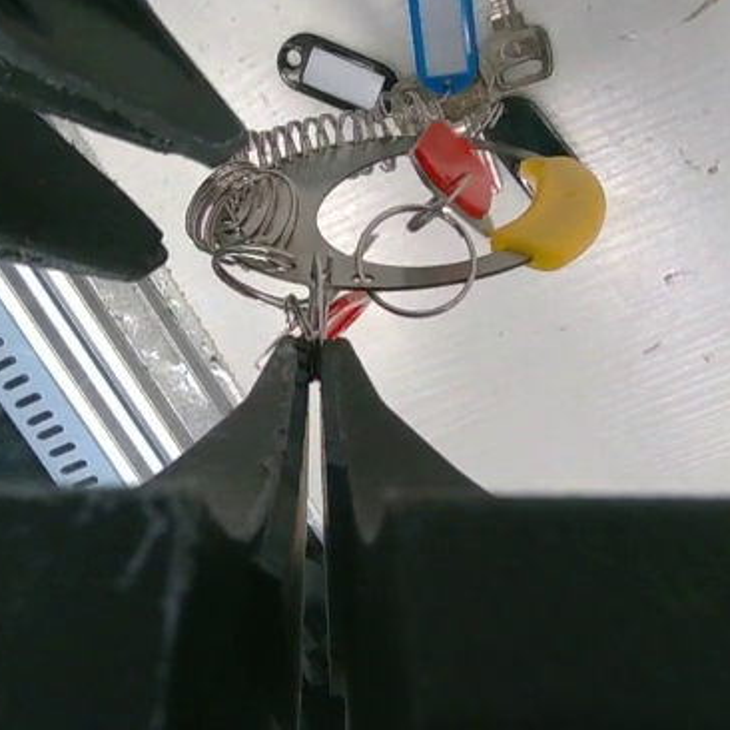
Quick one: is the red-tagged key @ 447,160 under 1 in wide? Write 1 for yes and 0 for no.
1
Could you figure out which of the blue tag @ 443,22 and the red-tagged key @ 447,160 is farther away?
Out of the blue tag @ 443,22 and the red-tagged key @ 447,160, the one further from the camera is the blue tag.
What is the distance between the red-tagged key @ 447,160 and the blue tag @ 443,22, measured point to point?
Taking depth into account, the red-tagged key @ 447,160 and the blue tag @ 443,22 are 5.0 in apart.
